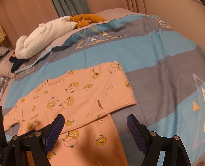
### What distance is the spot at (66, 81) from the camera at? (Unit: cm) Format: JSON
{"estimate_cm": 30.9}

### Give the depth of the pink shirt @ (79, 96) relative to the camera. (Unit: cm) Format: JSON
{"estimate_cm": 24.6}

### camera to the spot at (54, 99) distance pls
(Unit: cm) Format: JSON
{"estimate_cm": 26.5}

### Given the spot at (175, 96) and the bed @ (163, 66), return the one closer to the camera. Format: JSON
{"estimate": "spot at (175, 96)"}

